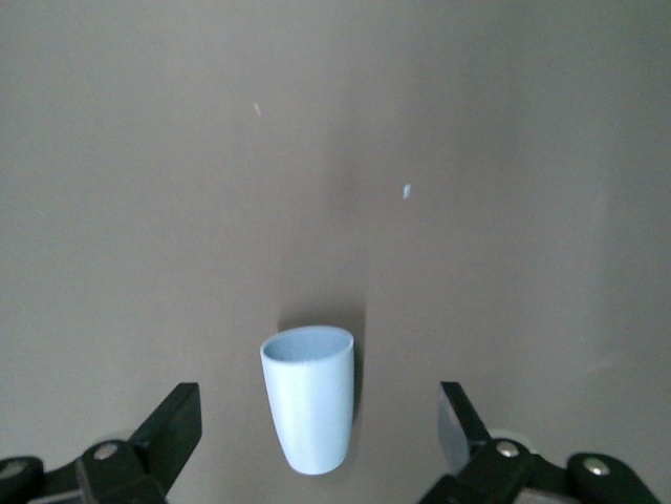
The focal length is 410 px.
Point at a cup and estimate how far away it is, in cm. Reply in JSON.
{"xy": [306, 398], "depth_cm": 31.5}
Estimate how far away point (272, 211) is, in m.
0.369
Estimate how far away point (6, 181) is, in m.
0.347
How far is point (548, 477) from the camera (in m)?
0.100
